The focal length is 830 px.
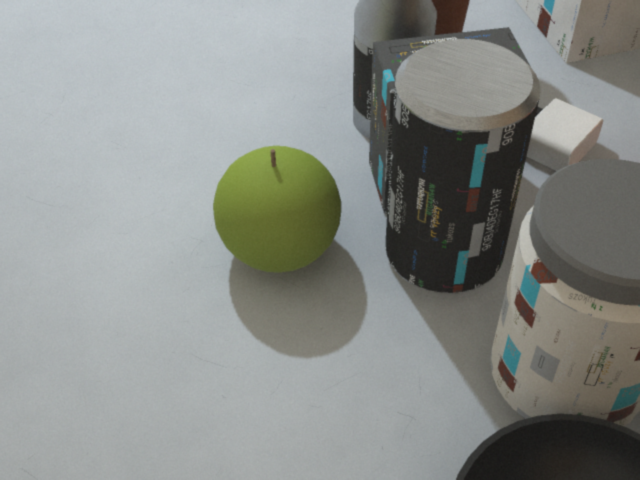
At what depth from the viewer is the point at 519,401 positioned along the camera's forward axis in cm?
38.5

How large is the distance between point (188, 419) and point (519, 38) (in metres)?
0.374

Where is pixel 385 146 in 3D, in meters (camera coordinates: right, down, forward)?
(0.036, -0.051, 0.454)

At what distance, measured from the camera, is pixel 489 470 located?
356 millimetres

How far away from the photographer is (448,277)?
0.432m

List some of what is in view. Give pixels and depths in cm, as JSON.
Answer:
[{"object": "can", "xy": [457, 161], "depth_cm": 37.2}]

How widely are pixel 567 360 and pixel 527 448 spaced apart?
0.047 metres

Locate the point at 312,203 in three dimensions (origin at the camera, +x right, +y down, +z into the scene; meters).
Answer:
(-0.004, -0.019, 0.420)

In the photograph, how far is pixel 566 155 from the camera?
494mm

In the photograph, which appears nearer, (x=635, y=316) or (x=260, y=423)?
(x=635, y=316)

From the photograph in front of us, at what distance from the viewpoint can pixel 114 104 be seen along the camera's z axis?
1.842 ft

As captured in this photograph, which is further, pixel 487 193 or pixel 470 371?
pixel 470 371

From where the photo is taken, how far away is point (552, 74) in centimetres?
57.4

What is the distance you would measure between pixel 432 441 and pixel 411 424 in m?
0.013

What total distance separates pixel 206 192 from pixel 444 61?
182 mm

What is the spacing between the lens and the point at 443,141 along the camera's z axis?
1.200 feet

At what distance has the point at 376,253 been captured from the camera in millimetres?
468

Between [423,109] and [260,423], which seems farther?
[260,423]
